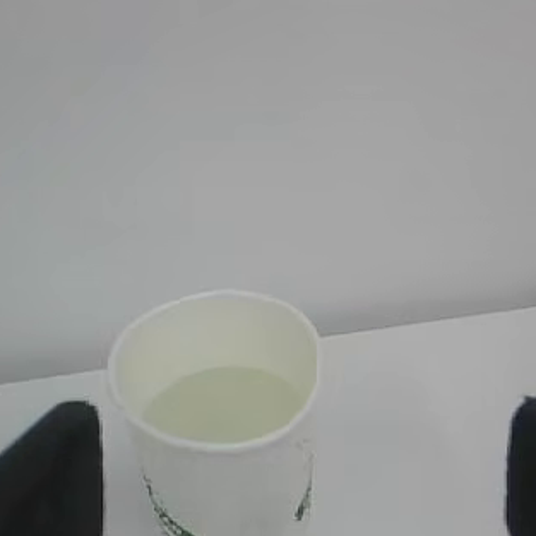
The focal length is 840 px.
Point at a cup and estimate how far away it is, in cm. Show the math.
Pixel: (230, 500)
Endpoints: (139, 457), (312, 457)
Apparent size = 312 - 139 = 173 px
Actual size ≈ 6.3 cm
Depth = focal length × actual size / apparent size = 840 × 6.3 / 173 = 30.6 cm
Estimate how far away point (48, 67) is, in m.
0.41
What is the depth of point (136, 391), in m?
0.33
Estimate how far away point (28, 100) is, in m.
0.42
